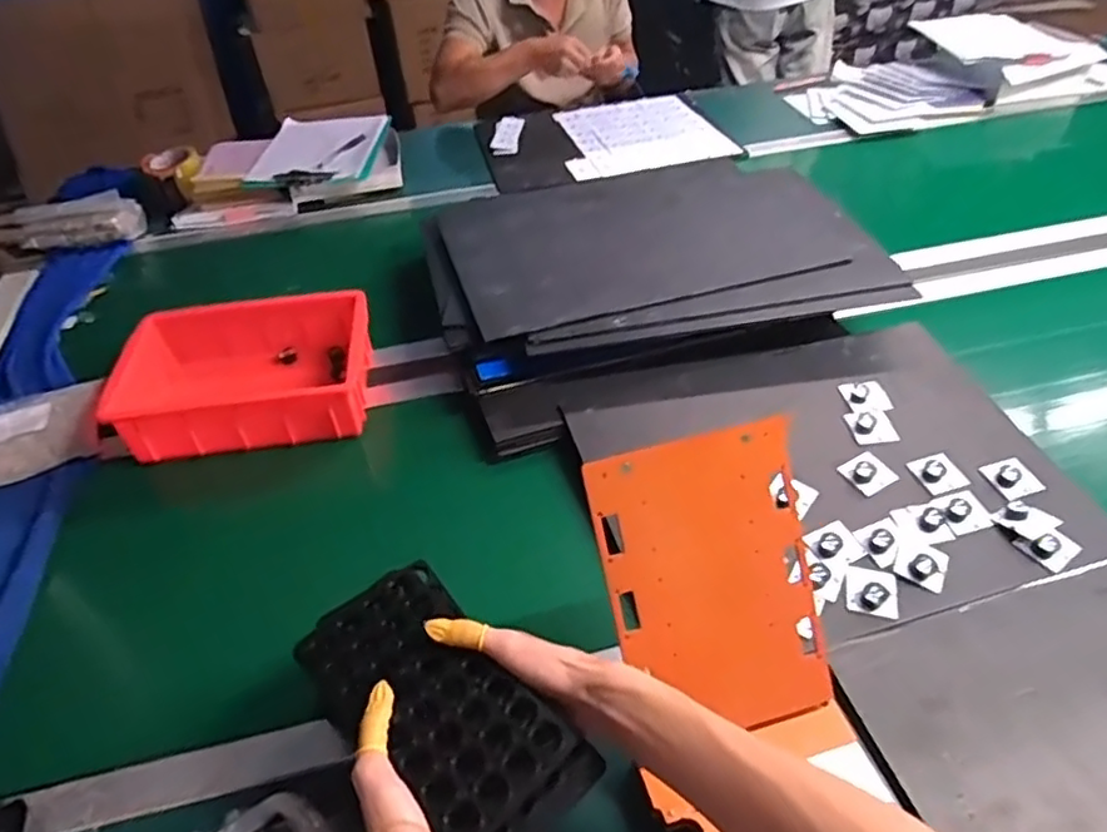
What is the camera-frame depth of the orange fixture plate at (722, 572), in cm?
57.2
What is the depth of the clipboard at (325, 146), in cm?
139.7
